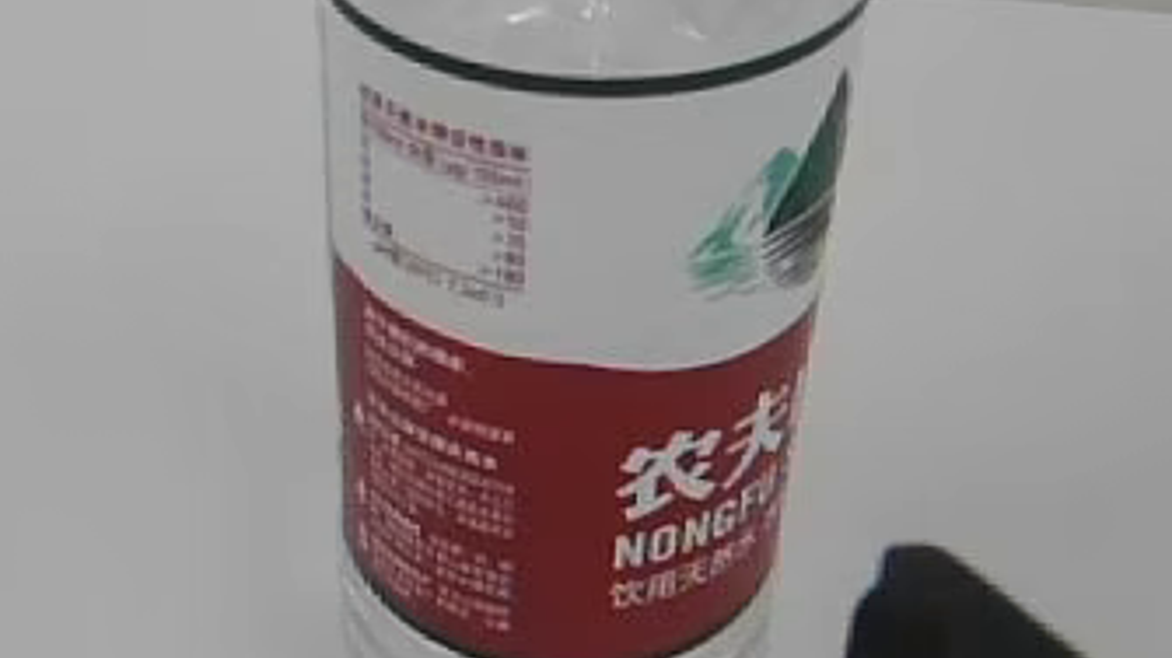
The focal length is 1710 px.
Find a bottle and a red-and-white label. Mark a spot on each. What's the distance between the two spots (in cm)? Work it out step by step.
Bottle: at (537, 575), depth ≈ 21.0 cm
Red-and-white label: at (575, 264), depth ≈ 18.1 cm
Offset in the image plane ≈ 3.8 cm
Depth offset = 21.0 - 18.1 = 2.9 cm
Distance = √(offset in the image plane² + depth offset²) = √(3.8² + 2.9²) = 4.8 cm
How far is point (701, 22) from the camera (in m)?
0.167
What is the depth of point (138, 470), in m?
0.304
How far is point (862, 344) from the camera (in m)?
0.330
